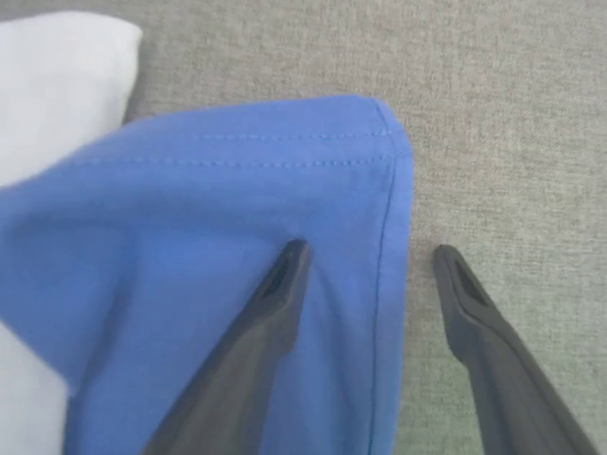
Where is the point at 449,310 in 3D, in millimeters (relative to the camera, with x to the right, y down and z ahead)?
(36, 20, 84)

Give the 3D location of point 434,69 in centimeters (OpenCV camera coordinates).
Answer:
(4.1, -5.0, 10.7)

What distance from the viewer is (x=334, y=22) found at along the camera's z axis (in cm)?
11.0

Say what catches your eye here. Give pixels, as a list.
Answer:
- stitched cuff [256, 148]

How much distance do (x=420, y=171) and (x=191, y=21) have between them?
8.3 centimetres

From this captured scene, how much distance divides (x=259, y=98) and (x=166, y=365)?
0.08m

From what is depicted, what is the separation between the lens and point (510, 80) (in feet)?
0.35

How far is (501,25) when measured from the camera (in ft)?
0.36

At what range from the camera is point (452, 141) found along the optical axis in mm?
104

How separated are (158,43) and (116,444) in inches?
4.31

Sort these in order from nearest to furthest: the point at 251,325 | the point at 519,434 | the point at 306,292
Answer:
the point at 519,434 → the point at 251,325 → the point at 306,292

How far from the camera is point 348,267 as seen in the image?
9.5 centimetres

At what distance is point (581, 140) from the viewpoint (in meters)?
0.10

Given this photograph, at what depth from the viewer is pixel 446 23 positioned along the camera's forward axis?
10.9 centimetres

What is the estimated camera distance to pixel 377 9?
0.362 feet

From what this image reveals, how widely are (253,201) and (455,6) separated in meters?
0.09

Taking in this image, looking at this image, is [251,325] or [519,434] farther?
[251,325]

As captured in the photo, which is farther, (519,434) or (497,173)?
(497,173)
